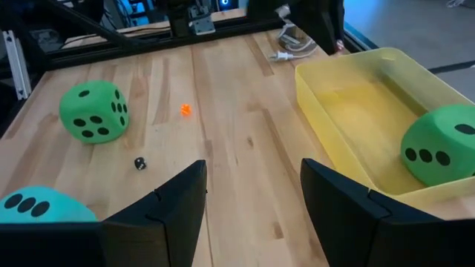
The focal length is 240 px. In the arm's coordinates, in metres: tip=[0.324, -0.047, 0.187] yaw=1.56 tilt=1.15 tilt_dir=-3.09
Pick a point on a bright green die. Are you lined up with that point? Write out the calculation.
Bright green die: pixel (93, 106)
Going straight down, the gripper lands: below the picture
Offset right in the picture ≈ -0.244 m
Offset up in the picture ≈ 0.221 m
Picture right, in the arm's axes = (cos(yaw), sin(yaw)) = (cos(1.56), sin(1.56)) = (0.011, 1.000)
Picture up, in the arm's axes = (-sin(yaw), cos(yaw)) = (-1.000, 0.011)
Move = offset right * picture right + offset up * picture up = -0.244 * (0.011, 1.000) + 0.221 * (-1.000, 0.011) = (-0.224, -0.242) m
New position = tip + move = (0.324, -0.047) + (-0.224, -0.242) = (0.100, -0.289) m
Length of the move = sqrt((-0.224)^2 + (-0.242)^2) = 0.330 m
Lined up (within 0.02 m)? 0.330 >= 0.02, so no
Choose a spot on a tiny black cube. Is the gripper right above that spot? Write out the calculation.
Tiny black cube: pixel (141, 164)
Going straight down, the gripper lands: below the picture
Offset right in the picture ≈ -0.181 m
Offset up in the picture ≈ 0.160 m
Picture right, in the arm's axes = (cos(yaw), sin(yaw)) = (cos(1.56), sin(1.56)) = (0.011, 1.000)
Picture up, in the arm's axes = (-sin(yaw), cos(yaw)) = (-1.000, 0.011)
Move = offset right * picture right + offset up * picture up = -0.181 * (0.011, 1.000) + 0.160 * (-1.000, 0.011) = (-0.162, -0.179) m
New position = tip + move = (0.324, -0.047) + (-0.162, -0.179) = (0.162, -0.226) m
Length of the move = sqrt((-0.162)^2 + (-0.179)^2) = 0.241 m
Lined up (within 0.02 m)? 0.241 >= 0.02, so no
